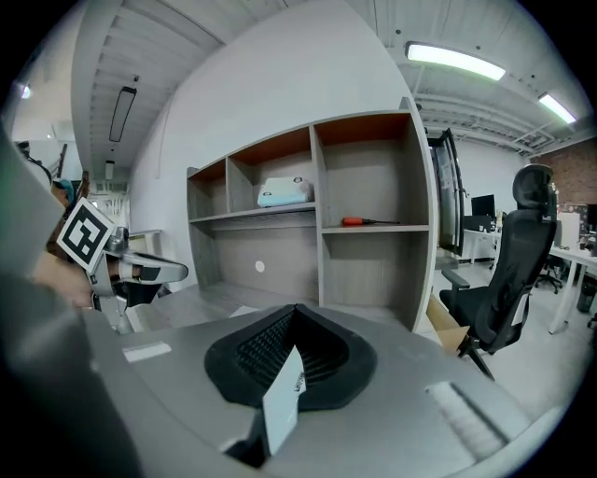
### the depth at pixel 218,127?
Roughly 58.7 centimetres

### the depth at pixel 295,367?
Roughly 19.0 centimetres

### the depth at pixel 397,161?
Roughly 33.7 centimetres

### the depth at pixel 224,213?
Roughly 62.6 centimetres

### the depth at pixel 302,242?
Roughly 49.4 centimetres

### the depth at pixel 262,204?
Roughly 37.8 centimetres

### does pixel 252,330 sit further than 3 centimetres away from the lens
Yes

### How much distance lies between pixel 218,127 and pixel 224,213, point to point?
Roughly 48.6 centimetres

